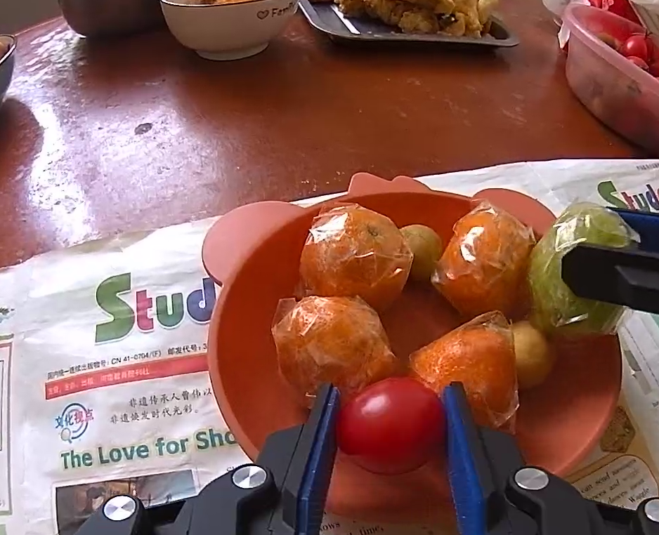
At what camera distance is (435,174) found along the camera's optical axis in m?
0.239

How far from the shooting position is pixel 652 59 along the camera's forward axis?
318 mm

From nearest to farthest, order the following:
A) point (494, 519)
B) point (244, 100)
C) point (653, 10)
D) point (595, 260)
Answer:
point (494, 519)
point (595, 260)
point (244, 100)
point (653, 10)

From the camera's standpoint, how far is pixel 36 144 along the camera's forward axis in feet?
0.811

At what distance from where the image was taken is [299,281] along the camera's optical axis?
0.170m

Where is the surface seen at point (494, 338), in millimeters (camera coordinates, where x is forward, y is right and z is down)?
(131, 53, 22)

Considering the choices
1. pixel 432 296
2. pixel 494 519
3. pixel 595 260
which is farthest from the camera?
pixel 432 296

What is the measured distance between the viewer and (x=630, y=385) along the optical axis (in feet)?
0.528

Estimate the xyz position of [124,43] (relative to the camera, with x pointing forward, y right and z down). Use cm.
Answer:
(34.3, -20.4, -21.5)

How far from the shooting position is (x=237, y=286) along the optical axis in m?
0.153

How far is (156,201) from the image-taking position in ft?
0.706

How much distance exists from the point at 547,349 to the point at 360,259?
75 mm

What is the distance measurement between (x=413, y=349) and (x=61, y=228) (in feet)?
0.626

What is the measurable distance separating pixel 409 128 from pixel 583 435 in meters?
0.209

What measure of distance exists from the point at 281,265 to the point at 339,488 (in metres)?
0.085

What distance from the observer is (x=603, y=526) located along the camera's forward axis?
5.9 centimetres

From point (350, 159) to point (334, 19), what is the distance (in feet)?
0.743

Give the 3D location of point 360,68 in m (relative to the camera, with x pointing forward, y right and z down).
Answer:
(0.314, 0.020, -0.156)

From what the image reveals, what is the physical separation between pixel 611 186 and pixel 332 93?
7.90 inches

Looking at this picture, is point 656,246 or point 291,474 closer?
point 291,474

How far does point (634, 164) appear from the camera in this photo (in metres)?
0.250

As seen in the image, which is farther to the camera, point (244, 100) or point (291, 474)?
point (244, 100)

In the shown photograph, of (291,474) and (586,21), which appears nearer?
(291,474)
